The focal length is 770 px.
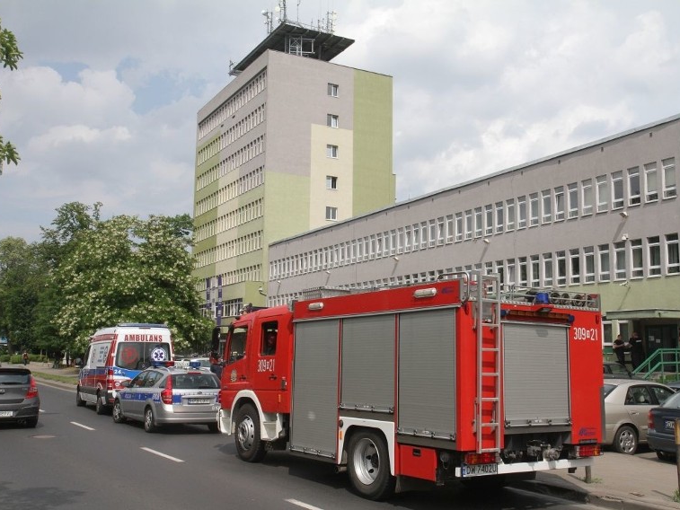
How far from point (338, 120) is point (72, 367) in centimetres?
3500

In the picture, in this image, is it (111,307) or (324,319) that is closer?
(324,319)

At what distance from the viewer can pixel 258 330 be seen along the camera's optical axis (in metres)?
13.7

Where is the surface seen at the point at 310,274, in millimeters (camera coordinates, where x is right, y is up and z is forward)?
(-2610, -1702, 68255)

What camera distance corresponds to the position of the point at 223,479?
11.8 metres

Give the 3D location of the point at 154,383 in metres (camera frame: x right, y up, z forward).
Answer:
(-4.57, -3.17, 19.11)

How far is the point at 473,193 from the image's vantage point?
4809cm

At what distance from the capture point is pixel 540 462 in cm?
968

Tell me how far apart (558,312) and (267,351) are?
5228mm

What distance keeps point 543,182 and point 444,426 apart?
35444 millimetres

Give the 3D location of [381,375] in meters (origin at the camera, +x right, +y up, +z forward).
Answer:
(0.56, -1.63, 10.41)

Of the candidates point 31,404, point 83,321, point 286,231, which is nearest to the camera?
point 31,404

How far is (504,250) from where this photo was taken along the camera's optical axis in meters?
45.5

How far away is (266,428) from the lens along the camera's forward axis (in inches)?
516

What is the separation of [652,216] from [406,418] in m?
30.6

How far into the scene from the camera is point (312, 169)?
250 ft

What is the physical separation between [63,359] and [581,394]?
253 ft

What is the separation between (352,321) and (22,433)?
420 inches

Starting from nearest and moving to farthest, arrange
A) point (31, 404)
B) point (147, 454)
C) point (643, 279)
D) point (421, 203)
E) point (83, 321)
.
1. point (147, 454)
2. point (31, 404)
3. point (643, 279)
4. point (83, 321)
5. point (421, 203)

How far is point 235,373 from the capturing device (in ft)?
47.0

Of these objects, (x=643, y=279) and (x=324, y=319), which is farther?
(x=643, y=279)

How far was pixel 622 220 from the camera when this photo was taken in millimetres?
38035
